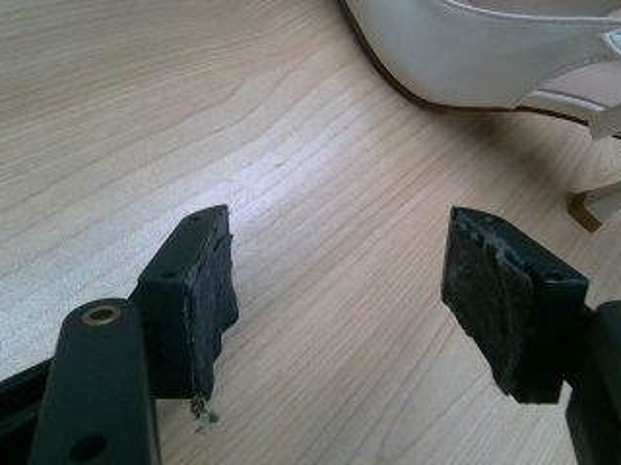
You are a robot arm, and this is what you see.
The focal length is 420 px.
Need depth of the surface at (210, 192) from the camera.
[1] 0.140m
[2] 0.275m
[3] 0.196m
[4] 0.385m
1

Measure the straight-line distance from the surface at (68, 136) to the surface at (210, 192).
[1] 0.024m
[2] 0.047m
2

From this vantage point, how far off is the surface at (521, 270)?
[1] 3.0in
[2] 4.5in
1

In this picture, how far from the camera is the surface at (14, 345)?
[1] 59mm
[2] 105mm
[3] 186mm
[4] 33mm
2

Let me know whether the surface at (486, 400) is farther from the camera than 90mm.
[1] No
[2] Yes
2

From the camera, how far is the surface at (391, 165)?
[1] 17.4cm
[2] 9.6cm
1

